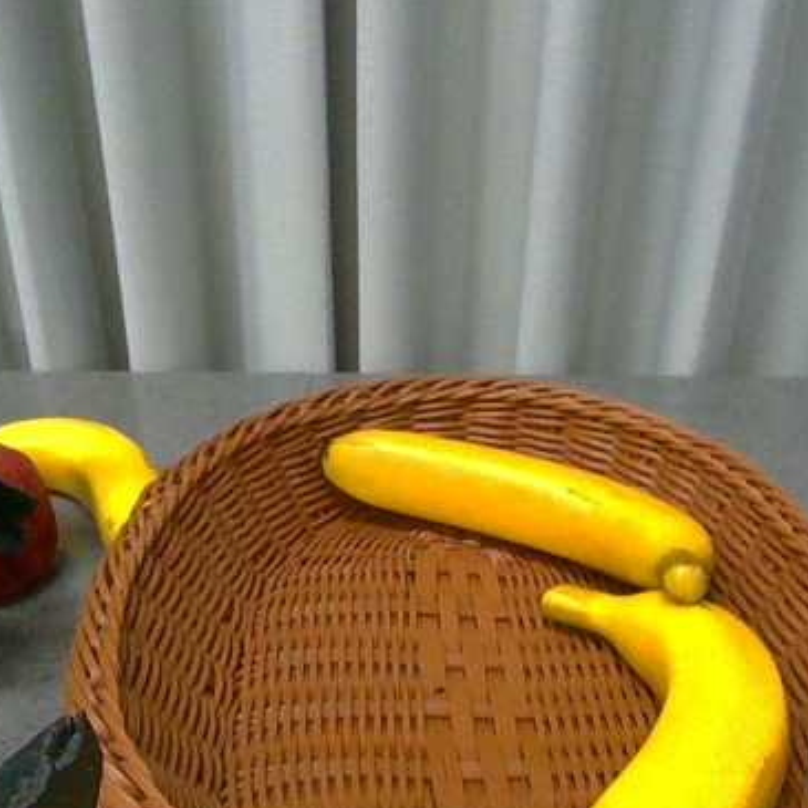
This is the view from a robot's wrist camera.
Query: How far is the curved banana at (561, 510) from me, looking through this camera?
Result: The depth of the curved banana at (561, 510) is 37.4 cm.
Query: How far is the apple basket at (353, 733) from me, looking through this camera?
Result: The depth of the apple basket at (353, 733) is 30.7 cm.
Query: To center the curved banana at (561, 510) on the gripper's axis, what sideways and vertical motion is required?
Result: Aligning the claw with the curved banana at (561, 510) in the gripper frame takes 7.7 cm to the right and 10.9 cm down.
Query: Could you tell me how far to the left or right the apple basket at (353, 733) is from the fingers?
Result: Lining my fingers up with the apple basket at (353, 733) takes a sideways move of 1.0 cm to the left.
